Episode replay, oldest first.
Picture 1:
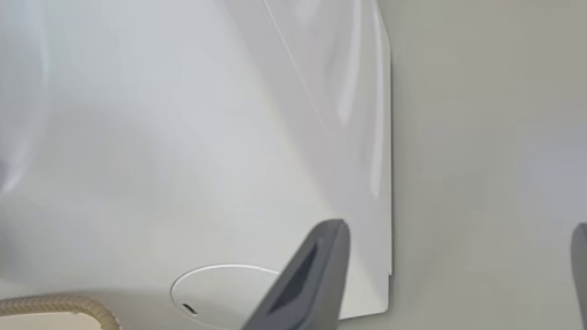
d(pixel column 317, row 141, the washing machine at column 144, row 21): 0.130 meters.
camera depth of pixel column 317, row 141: 0.367 meters.
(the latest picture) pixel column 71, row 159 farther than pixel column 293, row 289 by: 0.267 meters.
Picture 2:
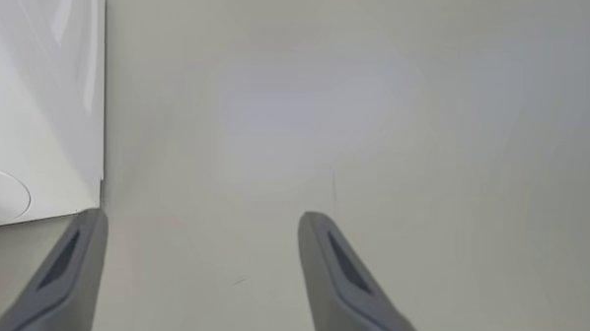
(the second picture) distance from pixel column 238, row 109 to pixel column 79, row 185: 0.205 meters.
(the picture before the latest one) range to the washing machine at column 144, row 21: 0.278 meters.
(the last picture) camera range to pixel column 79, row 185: 0.398 meters.
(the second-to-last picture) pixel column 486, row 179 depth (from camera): 0.542 meters.
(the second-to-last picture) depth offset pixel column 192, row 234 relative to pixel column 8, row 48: 0.083 meters.
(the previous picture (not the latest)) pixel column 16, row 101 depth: 0.344 meters.
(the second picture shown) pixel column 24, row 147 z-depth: 0.340 meters.
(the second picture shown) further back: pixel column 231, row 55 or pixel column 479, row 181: Pixel column 231, row 55.
